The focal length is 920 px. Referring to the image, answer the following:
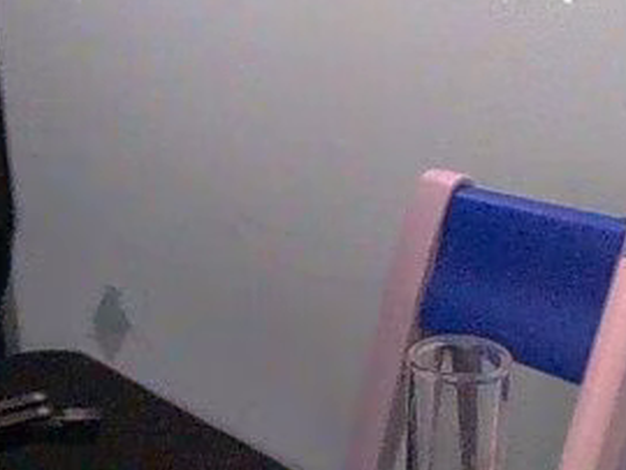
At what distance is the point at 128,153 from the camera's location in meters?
0.83

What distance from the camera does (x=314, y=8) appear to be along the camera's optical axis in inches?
24.62

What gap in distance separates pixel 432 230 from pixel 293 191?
0.27 meters

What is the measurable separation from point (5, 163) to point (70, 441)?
0.61 m

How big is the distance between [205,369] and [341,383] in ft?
0.56

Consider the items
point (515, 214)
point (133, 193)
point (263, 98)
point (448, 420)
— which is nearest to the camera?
point (448, 420)

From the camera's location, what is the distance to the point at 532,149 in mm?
508

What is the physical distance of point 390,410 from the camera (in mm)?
416

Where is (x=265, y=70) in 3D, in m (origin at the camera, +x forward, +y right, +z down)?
(0.673, -0.033, -0.120)

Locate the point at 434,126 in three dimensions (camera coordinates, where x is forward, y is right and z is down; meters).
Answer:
(0.560, 0.076, -0.067)

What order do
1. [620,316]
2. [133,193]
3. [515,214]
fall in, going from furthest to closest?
[133,193] → [515,214] → [620,316]

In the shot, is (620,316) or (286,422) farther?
(286,422)

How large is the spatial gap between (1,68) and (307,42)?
1.570 ft

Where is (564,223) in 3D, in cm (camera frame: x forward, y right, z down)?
(37.0, 10.4, -0.5)

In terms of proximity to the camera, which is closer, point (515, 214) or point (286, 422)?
point (515, 214)

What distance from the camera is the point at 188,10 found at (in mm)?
731

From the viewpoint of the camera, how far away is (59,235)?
0.95m

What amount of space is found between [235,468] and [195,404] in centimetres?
11.4

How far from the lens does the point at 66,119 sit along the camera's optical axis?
2.960 feet

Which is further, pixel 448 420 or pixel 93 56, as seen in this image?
pixel 93 56

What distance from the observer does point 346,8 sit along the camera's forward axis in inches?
23.71

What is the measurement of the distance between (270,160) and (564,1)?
27.3 cm

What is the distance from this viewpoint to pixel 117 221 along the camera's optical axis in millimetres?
861
